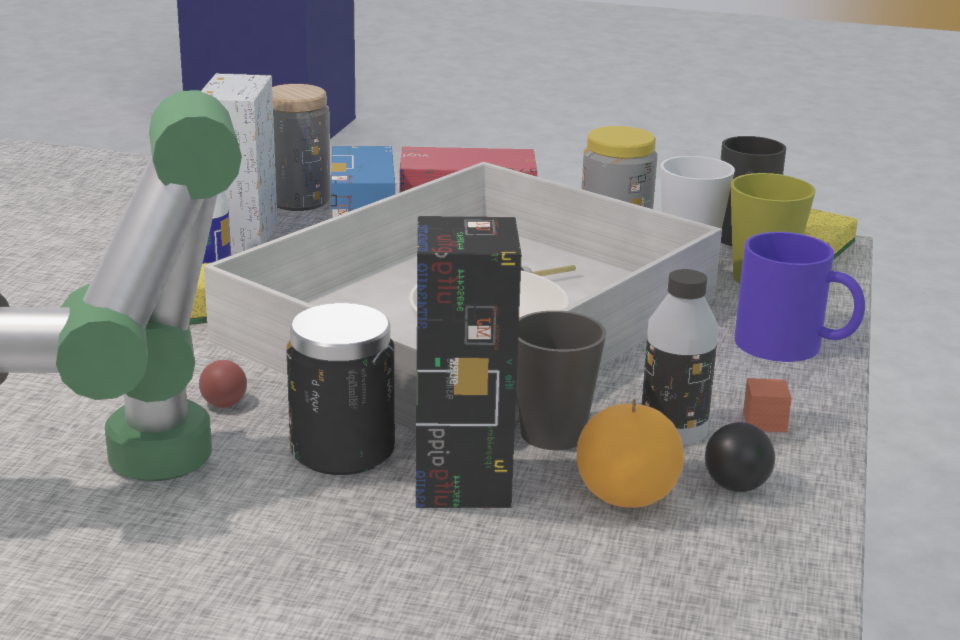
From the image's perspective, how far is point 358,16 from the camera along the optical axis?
18.053 feet

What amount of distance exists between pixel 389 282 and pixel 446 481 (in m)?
0.417

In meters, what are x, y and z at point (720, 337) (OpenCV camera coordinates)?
(0.227, 0.017, 1.313)

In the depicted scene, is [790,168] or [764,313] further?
[790,168]

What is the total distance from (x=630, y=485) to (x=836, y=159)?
10.487 feet

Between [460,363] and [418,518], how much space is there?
0.125 m

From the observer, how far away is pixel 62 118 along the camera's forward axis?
13.717 feet

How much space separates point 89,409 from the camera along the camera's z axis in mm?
1156

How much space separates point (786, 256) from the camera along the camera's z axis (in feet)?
4.288

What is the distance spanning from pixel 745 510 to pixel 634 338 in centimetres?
28.1

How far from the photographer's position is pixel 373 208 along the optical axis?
139.9cm

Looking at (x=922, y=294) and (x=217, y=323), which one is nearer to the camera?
(x=217, y=323)

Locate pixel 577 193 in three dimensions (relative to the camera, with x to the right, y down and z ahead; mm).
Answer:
(102, -132, 1455)

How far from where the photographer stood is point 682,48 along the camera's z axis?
5.161 m

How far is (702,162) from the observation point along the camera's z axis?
4.817 ft

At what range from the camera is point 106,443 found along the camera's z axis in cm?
106.6

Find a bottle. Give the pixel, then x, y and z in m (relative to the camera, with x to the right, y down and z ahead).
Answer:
[682,356], at (0.159, 0.029, 1.093)

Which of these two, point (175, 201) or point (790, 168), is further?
point (790, 168)
